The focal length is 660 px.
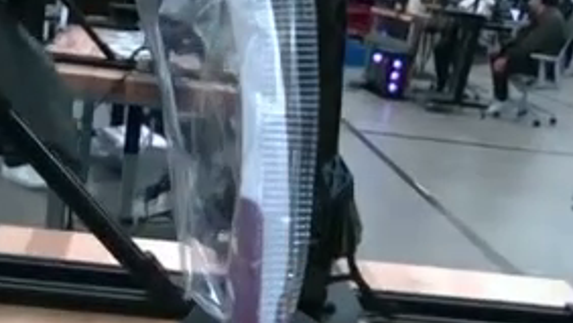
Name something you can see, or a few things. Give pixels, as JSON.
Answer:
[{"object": "clear plastic packet", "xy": [222, 100]}]

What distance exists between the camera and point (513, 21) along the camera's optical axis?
6.045 metres

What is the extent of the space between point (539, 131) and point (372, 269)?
558.7 centimetres

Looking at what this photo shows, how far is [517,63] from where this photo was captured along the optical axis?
613.6cm

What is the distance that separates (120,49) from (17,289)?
4.889ft

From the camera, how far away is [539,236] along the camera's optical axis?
371.4 cm

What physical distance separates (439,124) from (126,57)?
14.011 feet

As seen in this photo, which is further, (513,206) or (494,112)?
(494,112)

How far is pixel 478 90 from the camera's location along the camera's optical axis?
20.742 ft

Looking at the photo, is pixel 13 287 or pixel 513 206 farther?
pixel 513 206

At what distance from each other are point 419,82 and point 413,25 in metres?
0.542

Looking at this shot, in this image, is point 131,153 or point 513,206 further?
point 513,206

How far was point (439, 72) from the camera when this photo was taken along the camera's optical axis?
6186mm

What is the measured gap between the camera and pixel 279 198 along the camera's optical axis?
0.090 meters

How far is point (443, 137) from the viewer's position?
5.470m

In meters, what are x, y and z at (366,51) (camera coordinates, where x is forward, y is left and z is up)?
(6.095, -0.678, 0.957)

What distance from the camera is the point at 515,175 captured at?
480.9 cm

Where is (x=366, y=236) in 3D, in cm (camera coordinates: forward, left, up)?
(324.4, -37.4, -36.5)
